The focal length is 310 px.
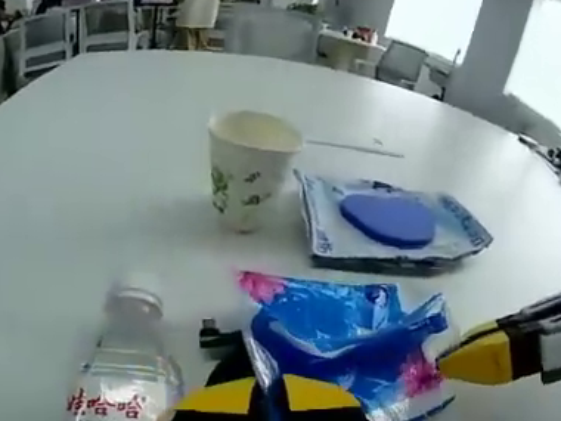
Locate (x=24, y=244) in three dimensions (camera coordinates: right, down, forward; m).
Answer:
(-0.208, 0.022, 0.190)

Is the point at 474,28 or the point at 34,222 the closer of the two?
the point at 34,222

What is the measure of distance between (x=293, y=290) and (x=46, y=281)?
174 millimetres

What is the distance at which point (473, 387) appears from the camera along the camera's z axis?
6.77 inches

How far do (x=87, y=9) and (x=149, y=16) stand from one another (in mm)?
590

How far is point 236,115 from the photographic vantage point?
24.4 cm

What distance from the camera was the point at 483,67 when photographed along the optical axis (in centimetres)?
220.7

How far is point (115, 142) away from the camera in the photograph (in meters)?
0.334

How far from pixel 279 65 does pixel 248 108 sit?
41.8 cm

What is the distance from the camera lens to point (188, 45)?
7.538ft

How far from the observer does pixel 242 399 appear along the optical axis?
0.089 metres

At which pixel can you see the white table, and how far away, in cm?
[9,229], 19.6 cm

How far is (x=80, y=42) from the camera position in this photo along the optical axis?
2.010 meters

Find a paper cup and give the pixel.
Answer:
[251,167]

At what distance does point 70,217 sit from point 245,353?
0.191 meters

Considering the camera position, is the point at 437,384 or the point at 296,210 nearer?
the point at 437,384

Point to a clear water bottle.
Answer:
(121,389)

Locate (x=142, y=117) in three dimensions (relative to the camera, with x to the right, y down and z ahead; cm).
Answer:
(-19.3, -13.5, 39.8)

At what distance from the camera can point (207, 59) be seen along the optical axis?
0.753m

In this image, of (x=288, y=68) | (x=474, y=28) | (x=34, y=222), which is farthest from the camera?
(x=474, y=28)
